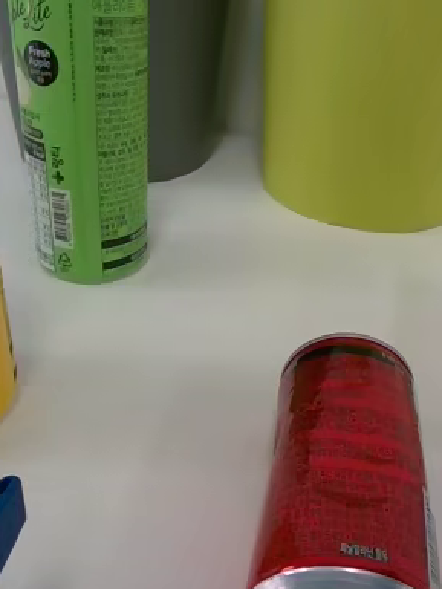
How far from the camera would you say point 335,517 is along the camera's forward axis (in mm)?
152

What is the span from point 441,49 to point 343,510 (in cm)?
29.8

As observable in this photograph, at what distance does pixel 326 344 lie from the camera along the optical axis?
0.714 ft

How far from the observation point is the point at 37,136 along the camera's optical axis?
29.5 centimetres

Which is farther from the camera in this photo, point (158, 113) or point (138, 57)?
point (158, 113)

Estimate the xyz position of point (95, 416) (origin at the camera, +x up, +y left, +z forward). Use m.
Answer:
(-0.051, 0.052, 0.250)

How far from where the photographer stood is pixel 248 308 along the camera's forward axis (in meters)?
0.33

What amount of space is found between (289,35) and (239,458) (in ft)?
0.90

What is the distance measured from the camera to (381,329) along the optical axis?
1.039 feet

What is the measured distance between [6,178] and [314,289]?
0.826 feet

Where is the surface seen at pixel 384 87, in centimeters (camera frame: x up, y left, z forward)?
(12.7, -10.1, 36.8)

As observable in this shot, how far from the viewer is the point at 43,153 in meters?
0.30

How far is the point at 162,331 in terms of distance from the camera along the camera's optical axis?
0.30 metres

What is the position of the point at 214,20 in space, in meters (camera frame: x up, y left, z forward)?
(0.198, 0.004, 0.439)

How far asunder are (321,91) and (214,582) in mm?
301

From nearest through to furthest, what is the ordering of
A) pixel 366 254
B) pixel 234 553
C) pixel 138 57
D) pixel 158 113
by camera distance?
pixel 234 553 → pixel 138 57 → pixel 366 254 → pixel 158 113

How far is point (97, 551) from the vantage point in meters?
0.20

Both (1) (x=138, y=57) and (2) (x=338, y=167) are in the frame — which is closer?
(1) (x=138, y=57)

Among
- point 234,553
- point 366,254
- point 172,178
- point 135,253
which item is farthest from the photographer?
point 172,178

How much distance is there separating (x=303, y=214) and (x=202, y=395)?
21.0 cm

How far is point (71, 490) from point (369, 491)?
0.368 ft

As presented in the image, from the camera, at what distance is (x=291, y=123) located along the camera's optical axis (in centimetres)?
41.2

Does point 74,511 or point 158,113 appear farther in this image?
point 158,113
